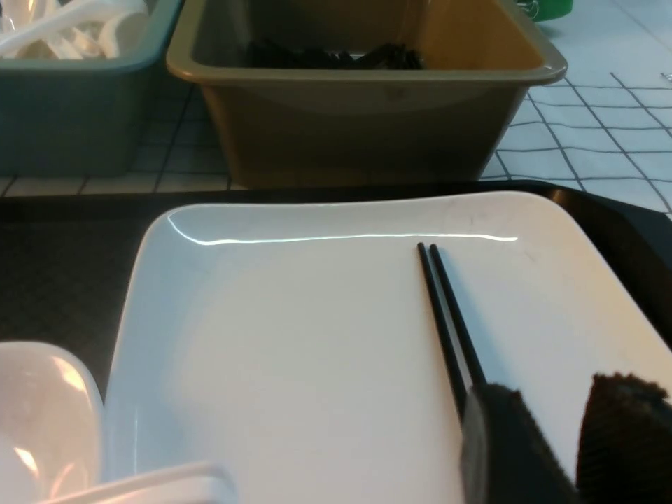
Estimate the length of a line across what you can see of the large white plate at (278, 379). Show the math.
Actual size ≈ 26.0 cm
Edges: (113, 362), (661, 339)
Size in the image = sqrt((661 - 113)^2 + (362 - 339)^2) = 548 px
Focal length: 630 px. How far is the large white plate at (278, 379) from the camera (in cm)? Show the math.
Depth = focal length * actual size / size in the image = 630 * 26.0 / 548 = 29.9 cm
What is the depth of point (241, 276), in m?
0.35
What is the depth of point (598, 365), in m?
0.31
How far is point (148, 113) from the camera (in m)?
0.48
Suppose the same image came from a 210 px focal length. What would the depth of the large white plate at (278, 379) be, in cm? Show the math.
Depth = focal length * actual size / size in the image = 210 * 26.0 / 548 = 10.0 cm
